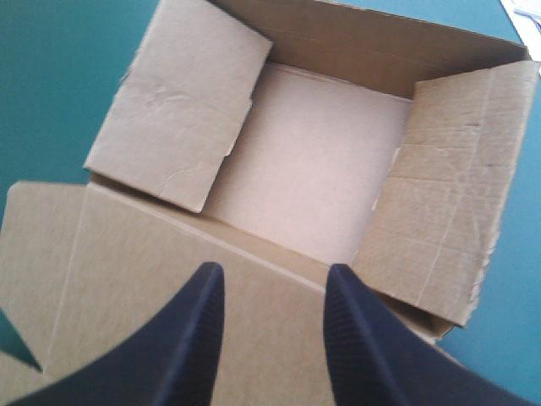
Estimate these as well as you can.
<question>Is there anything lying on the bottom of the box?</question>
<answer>No, it's empty.</answer>
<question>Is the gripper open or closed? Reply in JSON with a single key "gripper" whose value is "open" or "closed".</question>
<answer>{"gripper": "open"}</answer>
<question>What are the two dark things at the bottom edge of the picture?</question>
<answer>They are the two fingers of the gripper.</answer>
<question>Is the spot at pixel <443, 14> nearer to the point the photo was taken from than the spot at pixel <162, 331>? Write 1 for yes and 0 for no.</question>
<answer>0</answer>
<question>distance the tray floor seen at <313, 160> and the spot at pixel <530, 377>
Measure in cm.</question>
<answer>23.9 cm</answer>
